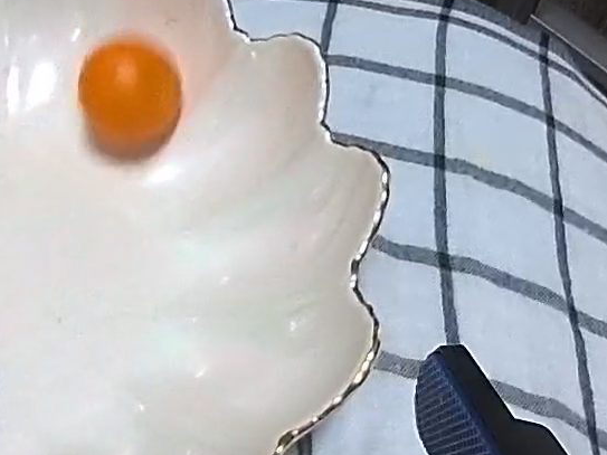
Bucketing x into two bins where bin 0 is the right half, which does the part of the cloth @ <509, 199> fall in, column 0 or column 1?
column 0
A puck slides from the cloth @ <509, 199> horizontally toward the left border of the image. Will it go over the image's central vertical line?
yes
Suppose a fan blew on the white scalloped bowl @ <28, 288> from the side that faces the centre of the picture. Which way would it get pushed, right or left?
left
